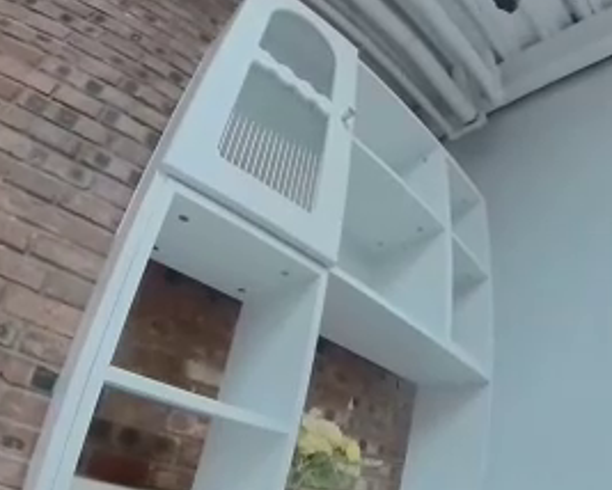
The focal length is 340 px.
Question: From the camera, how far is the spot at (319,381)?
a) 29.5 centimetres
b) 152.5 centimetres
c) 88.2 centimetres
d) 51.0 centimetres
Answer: c

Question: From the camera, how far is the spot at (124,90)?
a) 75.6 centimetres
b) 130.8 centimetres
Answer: a

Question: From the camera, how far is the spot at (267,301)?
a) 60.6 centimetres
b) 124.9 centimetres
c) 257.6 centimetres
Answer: a

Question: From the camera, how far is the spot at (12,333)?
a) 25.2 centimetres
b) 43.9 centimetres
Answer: b

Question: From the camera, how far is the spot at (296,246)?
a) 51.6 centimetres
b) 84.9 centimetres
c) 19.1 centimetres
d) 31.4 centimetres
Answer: a

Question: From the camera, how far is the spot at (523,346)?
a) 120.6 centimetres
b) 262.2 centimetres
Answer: a

